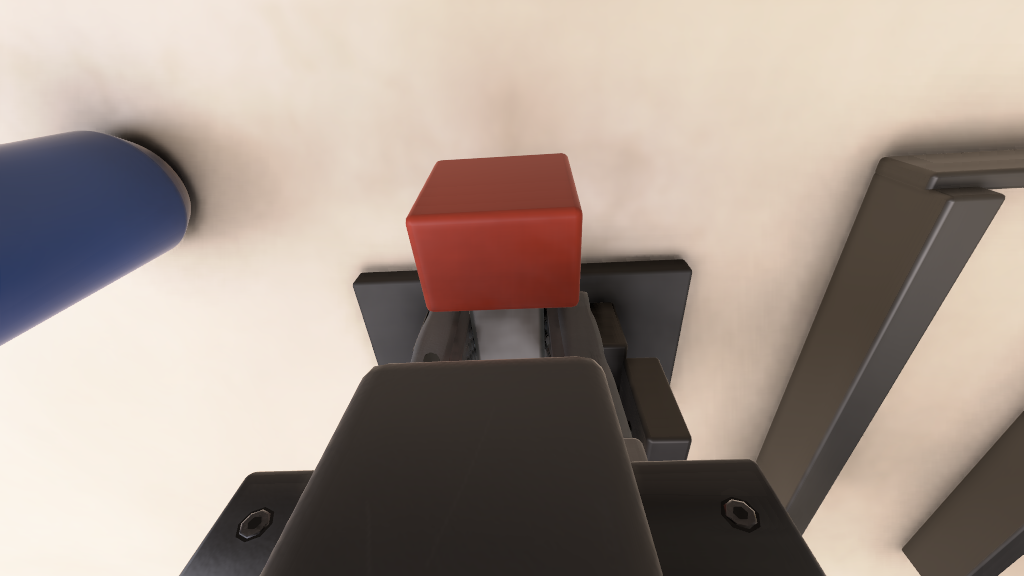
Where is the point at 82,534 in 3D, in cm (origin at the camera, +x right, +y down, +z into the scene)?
(-40.5, 23.3, 37.1)

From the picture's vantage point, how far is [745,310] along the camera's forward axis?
8.46 inches

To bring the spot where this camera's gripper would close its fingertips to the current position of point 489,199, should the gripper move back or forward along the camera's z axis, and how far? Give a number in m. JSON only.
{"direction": "back", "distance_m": 0.077}

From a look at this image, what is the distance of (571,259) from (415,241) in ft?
0.119

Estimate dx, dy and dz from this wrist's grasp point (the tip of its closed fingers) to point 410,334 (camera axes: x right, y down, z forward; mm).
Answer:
(-56, 33, 46)

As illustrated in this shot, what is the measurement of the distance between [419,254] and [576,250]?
37 mm

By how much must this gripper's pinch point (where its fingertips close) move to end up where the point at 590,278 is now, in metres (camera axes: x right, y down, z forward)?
(0.038, 0.003, 0.024)

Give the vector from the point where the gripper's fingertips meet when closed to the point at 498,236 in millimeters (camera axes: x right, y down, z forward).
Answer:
(-3, -4, -80)

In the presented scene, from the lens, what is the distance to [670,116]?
0.166m

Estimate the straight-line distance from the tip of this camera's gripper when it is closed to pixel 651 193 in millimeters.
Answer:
76

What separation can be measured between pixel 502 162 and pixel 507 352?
0.188 feet

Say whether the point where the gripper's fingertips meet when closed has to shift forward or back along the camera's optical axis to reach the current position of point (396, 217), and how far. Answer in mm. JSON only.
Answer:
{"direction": "forward", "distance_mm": 25}

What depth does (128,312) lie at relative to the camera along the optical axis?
23.0cm

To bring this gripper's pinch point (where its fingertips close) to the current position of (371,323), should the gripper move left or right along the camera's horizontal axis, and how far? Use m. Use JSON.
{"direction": "left", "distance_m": 0.076}

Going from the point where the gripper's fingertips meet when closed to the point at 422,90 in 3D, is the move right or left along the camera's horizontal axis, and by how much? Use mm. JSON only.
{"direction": "left", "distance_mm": 38}

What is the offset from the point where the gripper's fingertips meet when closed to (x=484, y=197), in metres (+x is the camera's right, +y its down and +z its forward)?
(-0.007, -0.013, -0.076)

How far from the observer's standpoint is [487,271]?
0.310 feet

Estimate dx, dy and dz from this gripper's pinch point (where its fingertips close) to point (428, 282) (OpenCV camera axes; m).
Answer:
(-0.021, 0.007, -0.072)

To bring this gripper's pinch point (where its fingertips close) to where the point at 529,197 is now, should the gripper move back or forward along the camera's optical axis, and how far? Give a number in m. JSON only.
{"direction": "back", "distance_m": 0.077}

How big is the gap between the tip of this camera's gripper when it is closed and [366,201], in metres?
0.081
